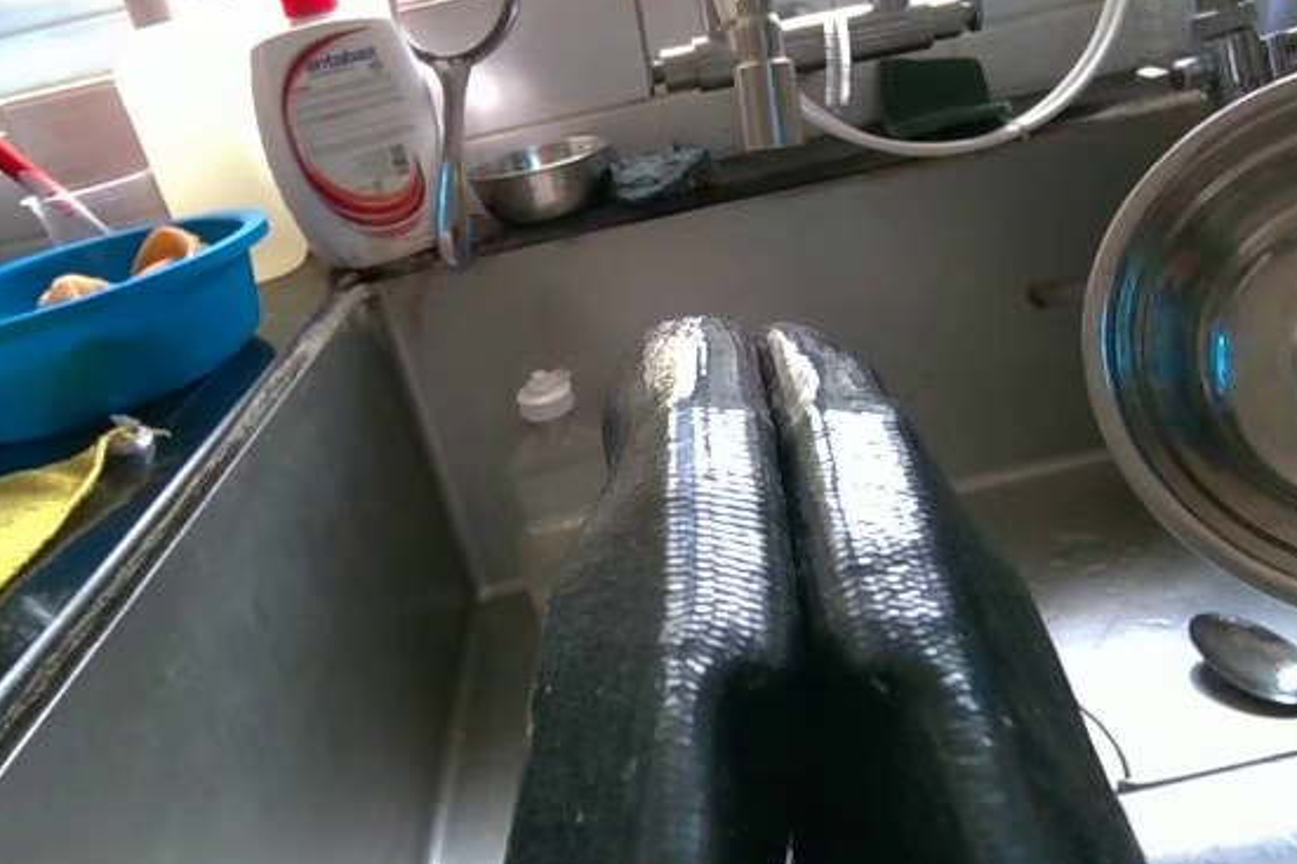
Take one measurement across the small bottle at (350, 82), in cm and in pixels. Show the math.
Physical size ≈ 8.8 cm
Edges: (254, 101), (418, 69)
Apparent size = √((418 − 254)² + (101 − 69)²) = 167 px
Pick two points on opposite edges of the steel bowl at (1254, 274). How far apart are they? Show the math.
Physical size ≈ 14.7 cm
Edges: (1254, 95), (1254, 582)
Apparent size = 582 − 95 = 487 px
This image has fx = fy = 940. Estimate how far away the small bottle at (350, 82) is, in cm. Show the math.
Distance from the camera = focal length × physical size ÷ apparent size = 940 × 8.8 ÷ 167 = 49.5 cm
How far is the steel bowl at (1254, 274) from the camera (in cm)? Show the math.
Distance from the camera = focal length × physical size ÷ apparent size = 940 × 14.7 ÷ 487 = 28.4 cm
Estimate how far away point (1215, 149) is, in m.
0.284
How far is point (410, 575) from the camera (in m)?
0.486
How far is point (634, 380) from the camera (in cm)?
8.3
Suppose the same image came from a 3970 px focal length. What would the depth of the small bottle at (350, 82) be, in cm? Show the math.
Distance from the camera = focal length × physical size ÷ apparent size = 3970 × 8.8 ÷ 167 = 209.2 cm
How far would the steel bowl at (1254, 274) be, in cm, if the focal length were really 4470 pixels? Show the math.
Distance from the camera = focal length × physical size ÷ apparent size = 4470 × 14.7 ÷ 487 = 134.9 cm
